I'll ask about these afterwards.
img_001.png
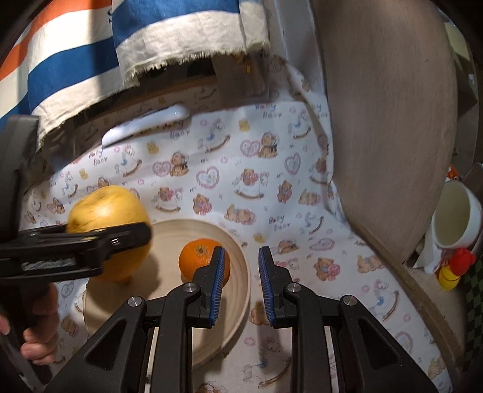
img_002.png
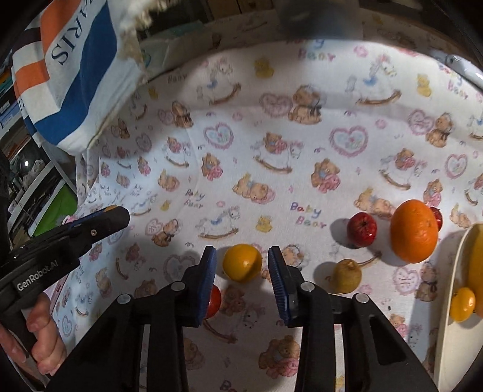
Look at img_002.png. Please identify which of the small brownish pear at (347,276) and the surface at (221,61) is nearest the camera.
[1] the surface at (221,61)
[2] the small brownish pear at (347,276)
[2]
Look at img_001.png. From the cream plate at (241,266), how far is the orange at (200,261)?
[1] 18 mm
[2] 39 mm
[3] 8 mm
[2]
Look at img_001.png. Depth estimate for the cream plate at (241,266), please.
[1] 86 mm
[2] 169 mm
[2]
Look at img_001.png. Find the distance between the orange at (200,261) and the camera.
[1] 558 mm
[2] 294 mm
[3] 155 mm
[3]
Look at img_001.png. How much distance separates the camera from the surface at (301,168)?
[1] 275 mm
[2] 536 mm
[1]
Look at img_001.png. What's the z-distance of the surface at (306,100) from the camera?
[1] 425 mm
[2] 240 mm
[2]
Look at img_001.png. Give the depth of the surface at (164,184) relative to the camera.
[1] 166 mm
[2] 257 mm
[2]
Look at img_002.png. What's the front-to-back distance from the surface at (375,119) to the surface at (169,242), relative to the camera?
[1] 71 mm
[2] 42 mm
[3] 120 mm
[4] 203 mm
[1]
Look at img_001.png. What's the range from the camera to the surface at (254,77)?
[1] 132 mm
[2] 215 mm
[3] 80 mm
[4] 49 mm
[2]
